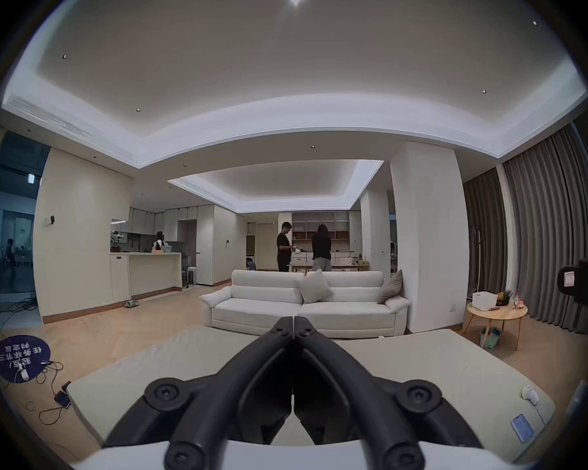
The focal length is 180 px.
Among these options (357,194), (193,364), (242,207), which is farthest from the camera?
(242,207)

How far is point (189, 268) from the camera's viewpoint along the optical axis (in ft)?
16.230

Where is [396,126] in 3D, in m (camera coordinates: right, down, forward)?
(1.209, -1.290, 1.718)

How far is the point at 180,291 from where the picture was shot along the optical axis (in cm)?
400.1

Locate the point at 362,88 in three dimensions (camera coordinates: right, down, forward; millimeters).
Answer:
(718, -1558, 1470)

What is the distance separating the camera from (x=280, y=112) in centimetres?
183.6

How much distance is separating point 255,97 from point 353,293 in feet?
9.117

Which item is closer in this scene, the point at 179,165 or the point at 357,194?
the point at 179,165

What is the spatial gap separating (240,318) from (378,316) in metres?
1.665

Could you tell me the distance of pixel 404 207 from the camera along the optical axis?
2.033 m

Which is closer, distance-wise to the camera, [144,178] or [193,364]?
[193,364]

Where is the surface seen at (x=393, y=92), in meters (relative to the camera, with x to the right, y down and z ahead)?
(1.087, -1.570, 1.425)

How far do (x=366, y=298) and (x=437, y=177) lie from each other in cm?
184.7

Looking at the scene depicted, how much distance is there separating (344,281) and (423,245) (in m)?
1.230

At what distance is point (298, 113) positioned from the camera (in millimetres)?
1838

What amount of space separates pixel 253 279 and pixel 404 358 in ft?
7.817

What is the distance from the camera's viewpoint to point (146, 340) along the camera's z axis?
147.3 centimetres

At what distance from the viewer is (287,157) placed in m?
2.496

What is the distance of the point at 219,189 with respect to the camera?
186.92 inches

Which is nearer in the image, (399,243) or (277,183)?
(399,243)

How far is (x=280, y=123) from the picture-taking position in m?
1.897

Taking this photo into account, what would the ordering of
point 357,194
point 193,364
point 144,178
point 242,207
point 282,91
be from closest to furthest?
point 193,364 → point 282,91 → point 144,178 → point 357,194 → point 242,207

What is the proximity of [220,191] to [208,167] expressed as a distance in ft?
7.604
